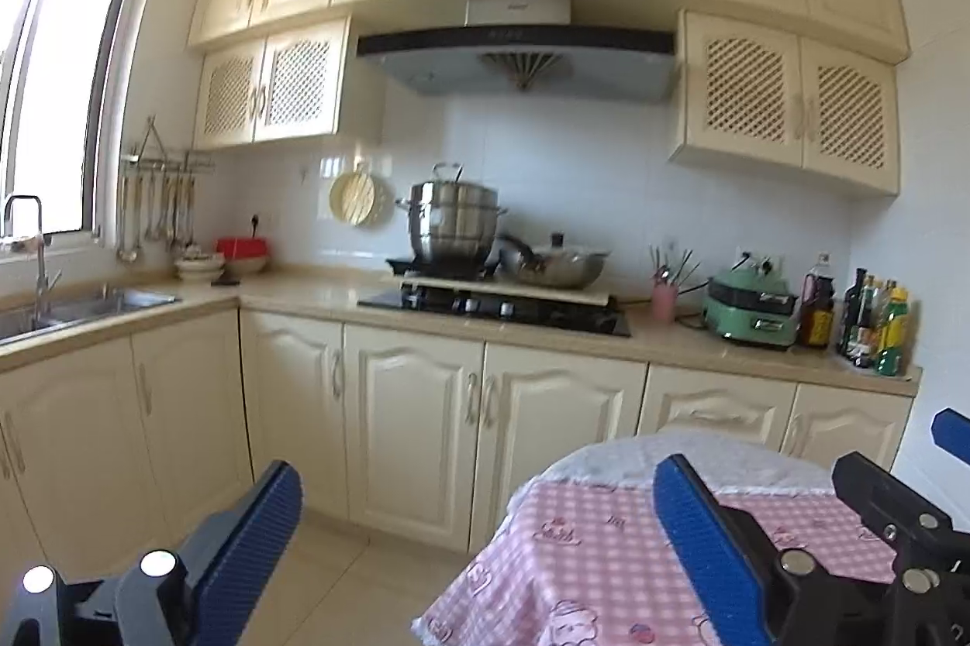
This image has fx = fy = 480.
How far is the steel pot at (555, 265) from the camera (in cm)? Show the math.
Actual size ≈ 30.3 cm
Edges: (499, 254), (603, 265)
Size in pixels = √((603 − 499)² + (265 − 254)²) = 105 px
Depth = focal length × actual size / size in pixels = 480 × 30.3 / 105 = 138.5 cm
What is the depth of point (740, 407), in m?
1.046
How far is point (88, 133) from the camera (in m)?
1.228
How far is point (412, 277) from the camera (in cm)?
136.2
